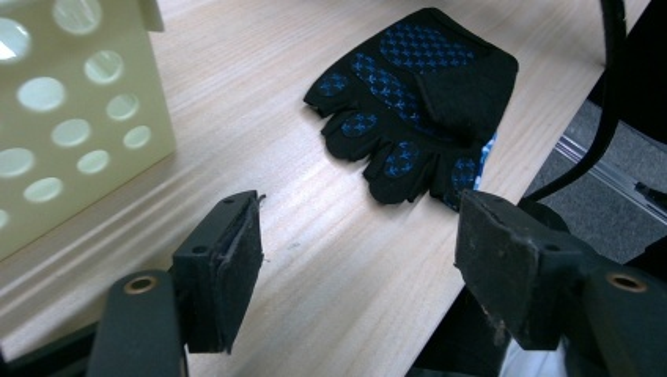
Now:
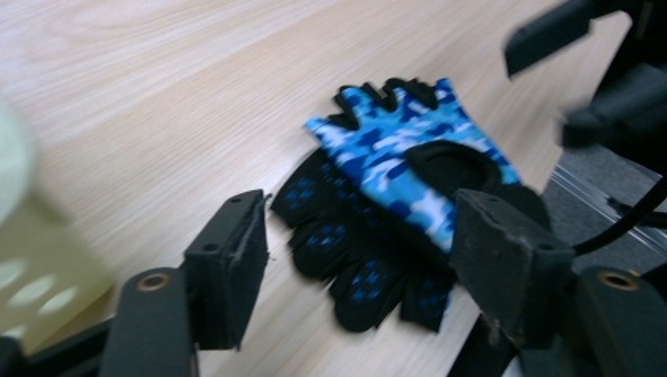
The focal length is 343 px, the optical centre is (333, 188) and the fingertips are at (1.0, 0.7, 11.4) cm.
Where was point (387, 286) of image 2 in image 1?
[420, 163]
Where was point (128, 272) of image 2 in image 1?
[185, 145]
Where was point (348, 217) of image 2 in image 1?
[380, 107]
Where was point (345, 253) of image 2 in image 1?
[378, 137]
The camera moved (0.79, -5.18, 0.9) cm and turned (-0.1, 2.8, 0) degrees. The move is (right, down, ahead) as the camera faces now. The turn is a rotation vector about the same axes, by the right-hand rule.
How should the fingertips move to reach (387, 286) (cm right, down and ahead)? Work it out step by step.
In image 1: (420, 163)
Lens distortion: small
With the camera's turn undone = (420, 163) rotated by (0.1, -2.8, 0) degrees = (402, 163)
Shift in y = 163 − 286 = -123 px
Pixels from centre = 163 − 188 = -25 px
Depth = (focal length × move down − pixels from centre × move ahead) ÷ shift = (343 × (-5.18) − (-25) × 0.9) ÷ (-123) = (-1776.74 − (-22.5)) ÷ (-123) = -1754.24 ÷ (-123) = 14.3 cm
Right of the camera = (x − centre x) × depth ÷ focal length = (387 − 333) × 14.3 ÷ 343 = 2.3 cm
Down from the camera = (y − centre y) × depth ÷ focal length = (286 − 188) × 14.3 ÷ 343 = 4.1 cm
Offset = (right, down, depth) − fingertips = (2.3, 4.1, 14.3) − (1.0, 0.7, 11.4) = (1.3, 3.4, 2.9) cm
Between the fingers? no
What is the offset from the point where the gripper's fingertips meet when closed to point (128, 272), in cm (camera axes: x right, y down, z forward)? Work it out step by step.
In image 1: (185, 145)
Lens distortion: small
With the camera's turn undone = (185, 145) rotated by (0.1, -2.8, 0) degrees = (165, 143)
Shift in y = 143 − 272 = -129 px
Pixels from centre = 143 − 188 = -45 px
Depth = (focal length × move down − pixels from centre × move ahead) ÷ shift = (343 × (-5.18) − (-45) × 0.9) ÷ (-129) = (-1776.74 − (-40.5)) ÷ (-129) = -1736.24 ÷ (-129) = 13.5 cm
Right of the camera = (x − centre x) × depth ÷ focal length = (128 − 333) × 13.5 ÷ 343 = -8.1 cm
Down from the camera = (y − centre y) × depth ÷ focal length = (272 − 188) × 13.5 ÷ 343 = 3.3 cm
Offset = (right, down, depth) − fingertips = (-8.1, 3.3, 13.5) − (1.0, 0.7, 11.4) = (-9.1, 2.6, 2.1) cm
Between the fingers? no
